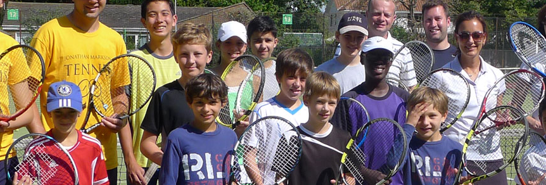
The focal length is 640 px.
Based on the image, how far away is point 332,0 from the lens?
65222mm

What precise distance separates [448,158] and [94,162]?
70.7 inches

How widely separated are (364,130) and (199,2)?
37231 mm

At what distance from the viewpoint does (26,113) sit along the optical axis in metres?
3.27

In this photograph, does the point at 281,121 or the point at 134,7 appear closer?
the point at 281,121

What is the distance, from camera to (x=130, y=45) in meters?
23.5

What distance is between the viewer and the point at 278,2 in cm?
4409

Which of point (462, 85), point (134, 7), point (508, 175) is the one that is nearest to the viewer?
point (462, 85)

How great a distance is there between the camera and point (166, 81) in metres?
3.77

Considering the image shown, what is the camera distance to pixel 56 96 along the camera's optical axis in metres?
3.06

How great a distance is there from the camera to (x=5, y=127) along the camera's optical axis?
10.5ft

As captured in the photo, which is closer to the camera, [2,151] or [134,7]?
[2,151]

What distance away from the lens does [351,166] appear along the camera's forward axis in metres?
3.21

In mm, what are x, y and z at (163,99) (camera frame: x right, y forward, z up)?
(-600, 3482, -36)

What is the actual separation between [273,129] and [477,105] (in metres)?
1.34

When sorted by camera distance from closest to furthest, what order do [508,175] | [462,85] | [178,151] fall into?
[178,151]
[462,85]
[508,175]

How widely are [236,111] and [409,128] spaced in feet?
3.24

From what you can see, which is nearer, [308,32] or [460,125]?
[460,125]

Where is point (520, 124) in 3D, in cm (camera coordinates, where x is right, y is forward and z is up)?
(139, 356, -18)

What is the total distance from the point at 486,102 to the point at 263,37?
1.47m

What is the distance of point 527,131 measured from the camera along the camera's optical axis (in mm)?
3103

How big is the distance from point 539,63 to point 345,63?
125cm

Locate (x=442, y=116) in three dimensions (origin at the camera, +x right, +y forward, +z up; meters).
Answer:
(0.90, 3.39, -0.13)
